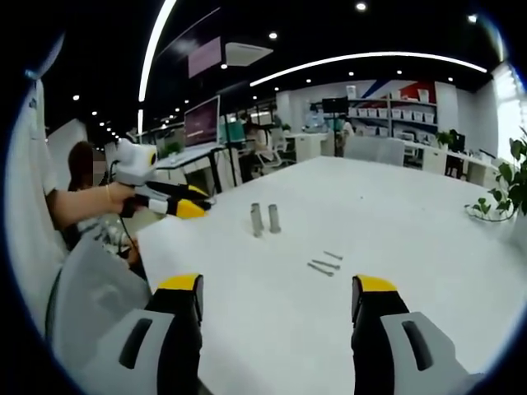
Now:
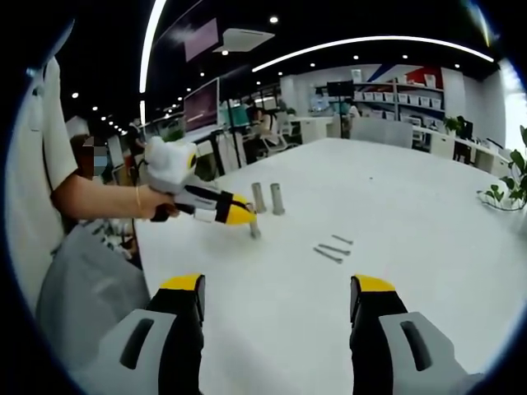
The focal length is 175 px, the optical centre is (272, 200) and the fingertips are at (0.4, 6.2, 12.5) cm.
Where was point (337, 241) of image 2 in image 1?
[329, 257]
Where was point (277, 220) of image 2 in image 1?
[274, 238]
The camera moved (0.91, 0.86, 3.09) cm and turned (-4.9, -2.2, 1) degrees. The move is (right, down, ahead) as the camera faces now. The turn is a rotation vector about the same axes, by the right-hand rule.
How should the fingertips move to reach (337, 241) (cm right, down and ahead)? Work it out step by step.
In image 1: (329, 257)
Lens distortion: small
Without the rotation = (329, 257) rotated by (4.9, 2.2, -1) degrees = (336, 240)
Parallax in x = 336 - 337 = -1 px, too small to triangulate
Estimated depth ≈ 26.6 cm
Right of the camera ≈ 10.7 cm
Down from the camera ≈ 6.7 cm
Offset = (right, down, depth) - fingertips = (10.7, 6.7, 26.6) - (0.4, 6.2, 12.5) = (10.3, 0.5, 14.1) cm
Would closing now pinch that exact spot? no
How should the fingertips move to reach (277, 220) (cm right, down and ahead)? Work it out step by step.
In image 1: (274, 238)
Lens distortion: small
Without the rotation = (274, 238) rotated by (4.9, 2.2, -1) degrees = (281, 223)
Parallax in x = 281 - 277 = 4 px, too small to triangulate
Estimated depth ≈ 34.5 cm
Right of the camera = (x - centre x) · depth / focal length = (277 - 272) · 34.5 / 175 = 1.0 cm
Down from the camera = (y - centre y) · depth / focal length = (220 - 200) · 34.5 / 175 = 3.9 cm
Offset = (right, down, depth) - fingertips = (1.0, 3.9, 34.5) - (0.4, 6.2, 12.5) = (0.6, -2.3, 22.0) cm
Would closing now pinch that exact spot? no
